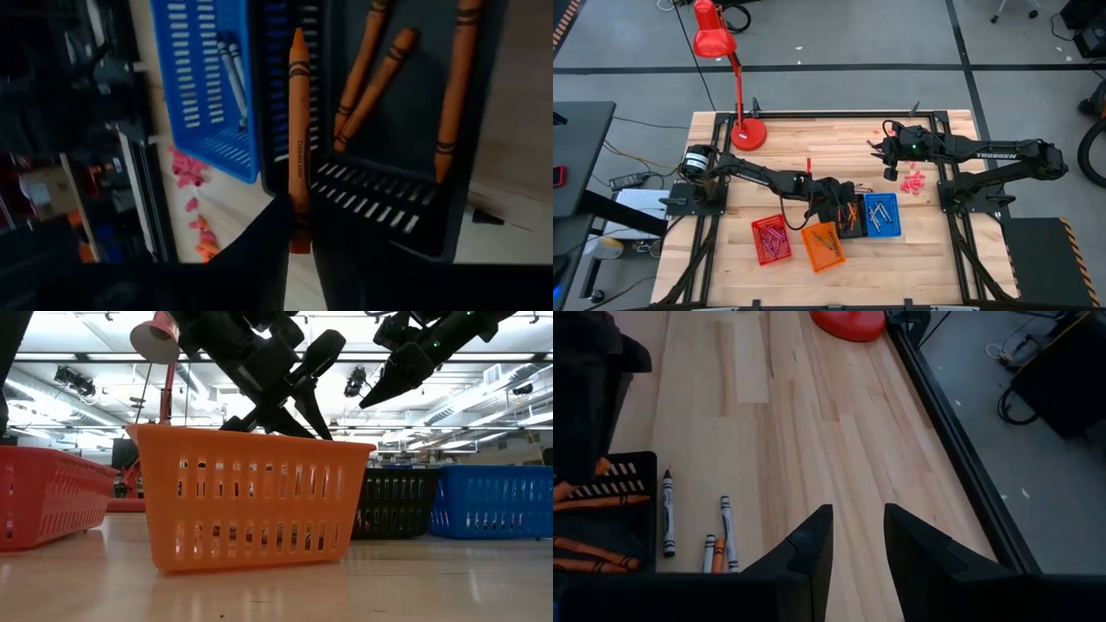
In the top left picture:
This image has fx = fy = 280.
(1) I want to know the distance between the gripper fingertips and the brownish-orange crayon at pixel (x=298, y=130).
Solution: 1.2 in away.
